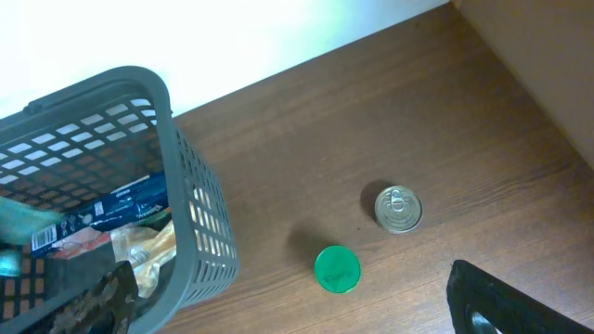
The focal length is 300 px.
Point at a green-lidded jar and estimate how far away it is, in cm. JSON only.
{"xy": [339, 272], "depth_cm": 42.5}
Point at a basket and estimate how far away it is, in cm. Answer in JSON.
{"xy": [94, 137], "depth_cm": 43.4}
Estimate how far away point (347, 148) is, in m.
0.578
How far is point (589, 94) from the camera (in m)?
0.454
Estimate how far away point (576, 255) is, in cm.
45.3
